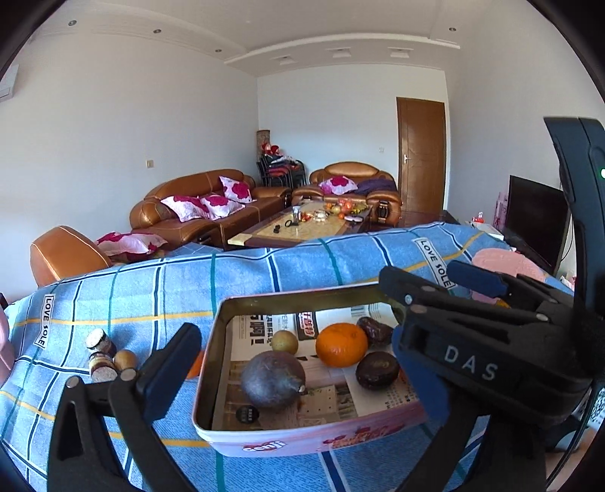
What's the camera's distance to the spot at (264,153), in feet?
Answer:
The camera sees the spot at (264,153) at a depth of 12.3 feet.
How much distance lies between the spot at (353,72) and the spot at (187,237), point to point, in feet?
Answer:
The distance separating the spot at (353,72) and the spot at (187,237) is roughly 13.0 feet.
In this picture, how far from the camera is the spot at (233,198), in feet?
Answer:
In camera coordinates, the spot at (233,198) has a depth of 9.1 feet.
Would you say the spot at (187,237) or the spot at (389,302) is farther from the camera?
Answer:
From the camera's viewpoint, the farther of the spot at (187,237) and the spot at (389,302) is the spot at (187,237).
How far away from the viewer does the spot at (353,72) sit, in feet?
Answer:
Seen from the camera, the spot at (353,72) lies at a depth of 10.1 feet.
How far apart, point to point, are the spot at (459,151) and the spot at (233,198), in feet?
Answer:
The spot at (459,151) and the spot at (233,198) sit about 11.7 feet from each other.
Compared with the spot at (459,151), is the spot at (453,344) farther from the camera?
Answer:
no
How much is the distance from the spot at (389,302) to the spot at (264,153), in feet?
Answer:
The straight-line distance between the spot at (389,302) and the spot at (264,153) is 13.2 feet.
